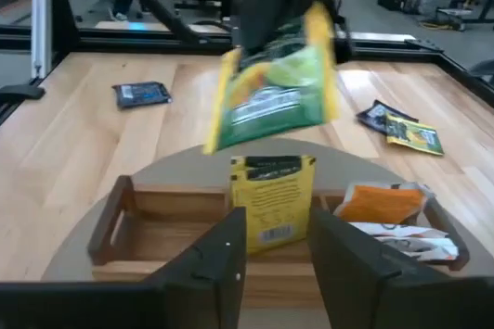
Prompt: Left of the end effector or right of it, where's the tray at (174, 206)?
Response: left

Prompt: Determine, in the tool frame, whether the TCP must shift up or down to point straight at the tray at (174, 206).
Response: down

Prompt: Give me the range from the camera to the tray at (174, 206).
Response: 9.9 in

